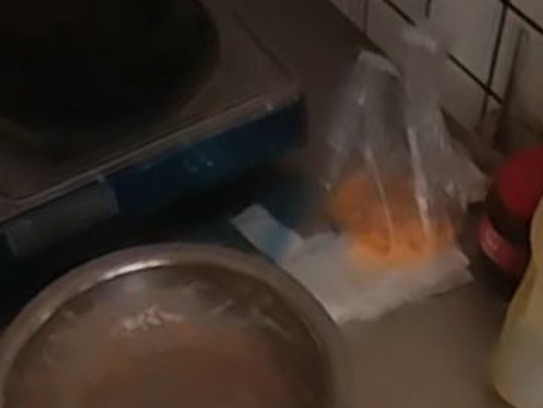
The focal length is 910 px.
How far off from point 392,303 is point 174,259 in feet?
0.659

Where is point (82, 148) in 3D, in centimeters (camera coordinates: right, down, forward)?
(-16.6, -4.9, 80.9)

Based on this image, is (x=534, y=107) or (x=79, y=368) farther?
(x=534, y=107)

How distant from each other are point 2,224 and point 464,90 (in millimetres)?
438

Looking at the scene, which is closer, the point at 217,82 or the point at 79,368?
the point at 79,368

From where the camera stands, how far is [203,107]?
0.837 m

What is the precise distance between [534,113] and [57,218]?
434 millimetres

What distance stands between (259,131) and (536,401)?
1.142 ft

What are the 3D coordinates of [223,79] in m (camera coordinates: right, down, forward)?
(-0.045, -0.117, 0.876)

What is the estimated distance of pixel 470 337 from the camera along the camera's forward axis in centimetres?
82.1

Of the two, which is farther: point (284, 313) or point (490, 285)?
point (490, 285)

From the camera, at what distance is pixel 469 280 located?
2.752ft

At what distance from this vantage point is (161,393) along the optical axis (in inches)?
30.13

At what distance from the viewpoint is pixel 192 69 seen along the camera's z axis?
85.8cm

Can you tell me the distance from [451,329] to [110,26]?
40.8cm

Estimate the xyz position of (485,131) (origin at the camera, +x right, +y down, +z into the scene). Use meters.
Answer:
(0.202, -0.067, 0.874)

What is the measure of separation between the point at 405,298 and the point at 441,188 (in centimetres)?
10.4

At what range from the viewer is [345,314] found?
0.807 m

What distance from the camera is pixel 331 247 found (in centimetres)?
85.3

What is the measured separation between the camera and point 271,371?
2.538ft

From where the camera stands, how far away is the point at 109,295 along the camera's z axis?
2.543 ft
